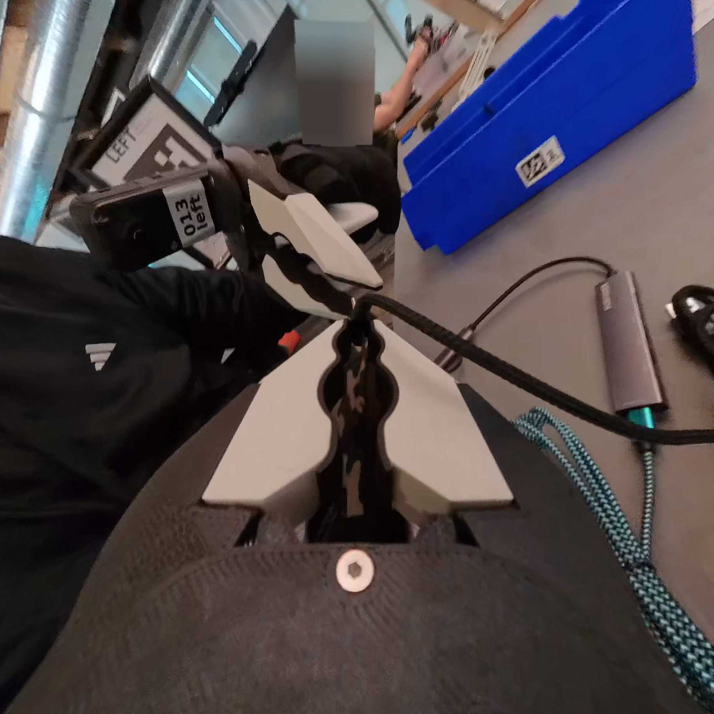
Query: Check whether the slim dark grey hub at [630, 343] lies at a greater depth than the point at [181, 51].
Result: no
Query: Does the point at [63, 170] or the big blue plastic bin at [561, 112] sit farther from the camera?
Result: the point at [63, 170]
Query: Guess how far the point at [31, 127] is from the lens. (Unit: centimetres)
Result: approx. 287.3 cm
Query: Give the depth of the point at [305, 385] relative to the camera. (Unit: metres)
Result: approx. 0.094 m
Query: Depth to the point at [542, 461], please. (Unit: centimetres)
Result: approx. 7.2 cm
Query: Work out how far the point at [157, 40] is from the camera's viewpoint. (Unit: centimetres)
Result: approx. 347.7 cm
